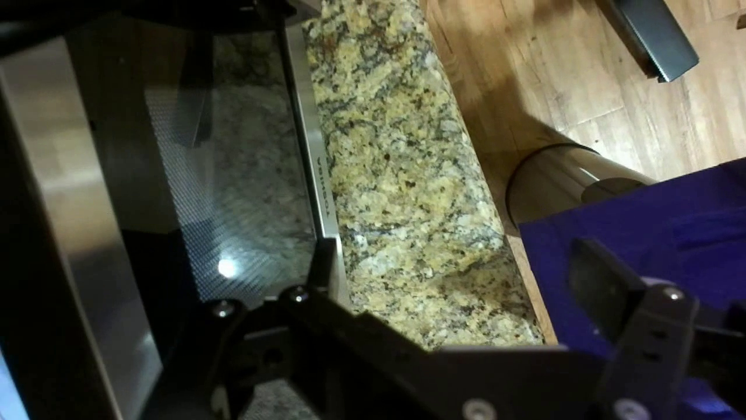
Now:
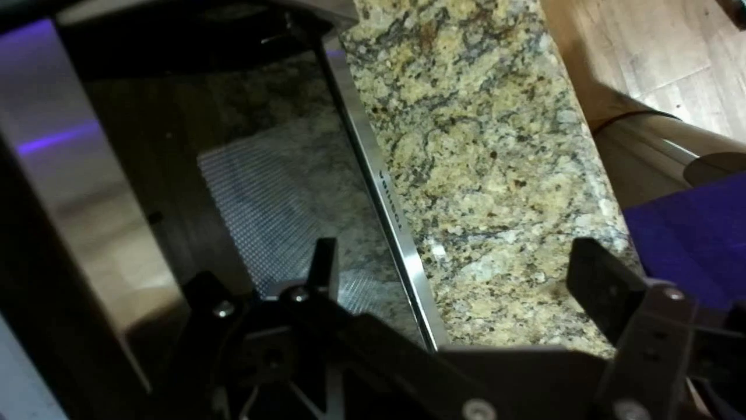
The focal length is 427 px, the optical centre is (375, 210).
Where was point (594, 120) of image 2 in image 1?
[523, 148]
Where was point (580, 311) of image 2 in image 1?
[464, 305]
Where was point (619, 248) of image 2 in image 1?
[494, 247]
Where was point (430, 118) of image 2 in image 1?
[332, 120]
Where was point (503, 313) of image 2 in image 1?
[397, 306]
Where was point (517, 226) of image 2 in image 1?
[407, 223]
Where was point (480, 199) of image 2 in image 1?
[375, 197]
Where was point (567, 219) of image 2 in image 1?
[451, 218]
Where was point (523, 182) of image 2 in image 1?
[413, 183]
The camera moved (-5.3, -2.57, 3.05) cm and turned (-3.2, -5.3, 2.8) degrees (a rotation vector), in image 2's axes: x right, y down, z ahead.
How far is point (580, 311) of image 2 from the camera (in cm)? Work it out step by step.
Match in image 1: (464, 305)
Lens distortion: small
With the camera's turn undone = (464, 305) rotated by (3.2, 5.3, -2.8) degrees = (509, 277)
Shift in x = 509 - 580 = -71 px
Pixels from centre = 509 - 375 = 134 px
Depth = (focal length * move right - pixels from centre * move ahead) / shift = (427 * (-5.3) - 134 * 3.05) / (-71) = (-2263.1 - 408.7) / (-71) = -2671.8 / (-71) = 37.6 cm
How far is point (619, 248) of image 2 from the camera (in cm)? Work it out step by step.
Match in image 1: (494, 247)
Lens distortion: small
With the camera's turn undone = (494, 247) rotated by (3.2, 5.3, -2.8) degrees = (539, 217)
Shift in x = 539 - 619 = -80 px
Pixels from centre = 539 - 375 = 164 px
Depth = (focal length * move right - pixels from centre * move ahead) / shift = (427 * (-5.3) - 164 * 3.05) / (-80) = (-2263.1 - 500.2) / (-80) = -2763.3 / (-80) = 34.5 cm
